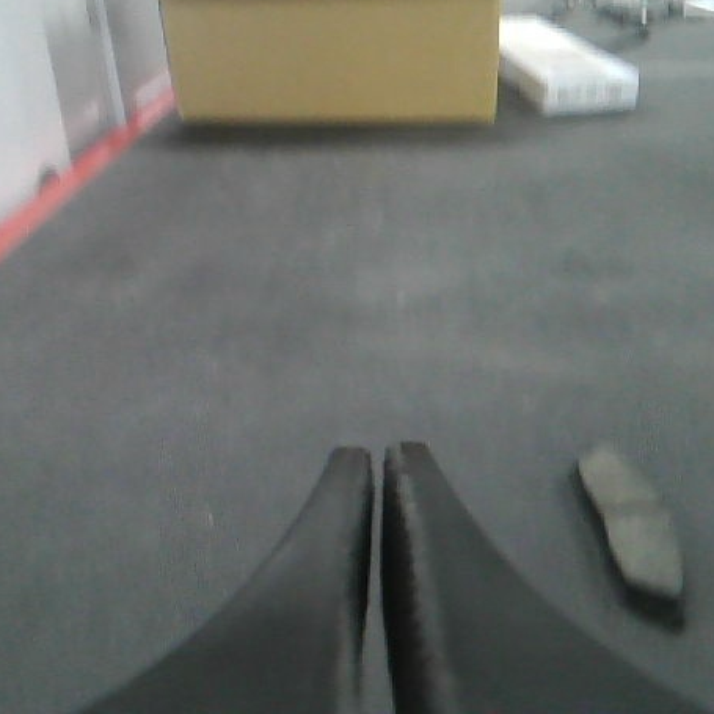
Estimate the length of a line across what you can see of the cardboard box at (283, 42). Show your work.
Real span ≈ 44.6 cm
Edges: (167, 42), (496, 42)
Span in the image = 496 − 167 = 329 px
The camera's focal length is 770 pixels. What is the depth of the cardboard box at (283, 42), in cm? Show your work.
Distance = focal length × real span / span in the image = 770 × 44.6 / 329 = 104.4 cm
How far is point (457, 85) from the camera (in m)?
1.06
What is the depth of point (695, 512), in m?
0.40
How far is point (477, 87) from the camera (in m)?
1.06
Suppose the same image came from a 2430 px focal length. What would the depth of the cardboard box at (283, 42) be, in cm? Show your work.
Distance = focal length × real span / span in the image = 2430 × 44.6 / 329 = 329.4 cm
